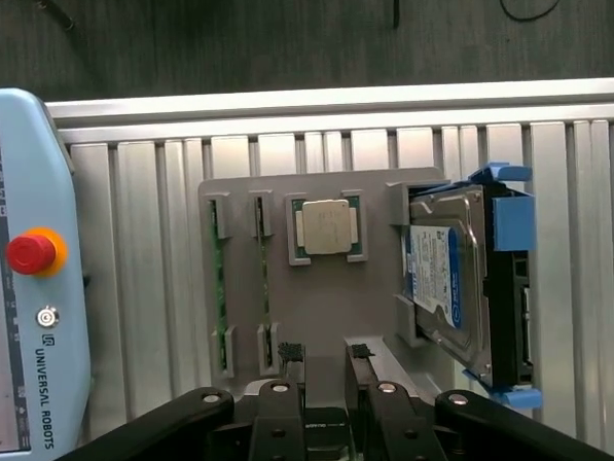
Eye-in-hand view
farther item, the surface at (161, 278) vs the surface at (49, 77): The surface at (49, 77)
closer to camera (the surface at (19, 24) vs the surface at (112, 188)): The surface at (112, 188)
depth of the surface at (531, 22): 1228 mm
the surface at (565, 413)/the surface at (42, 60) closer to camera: The surface at (565, 413)
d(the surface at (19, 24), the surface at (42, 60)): 124 mm
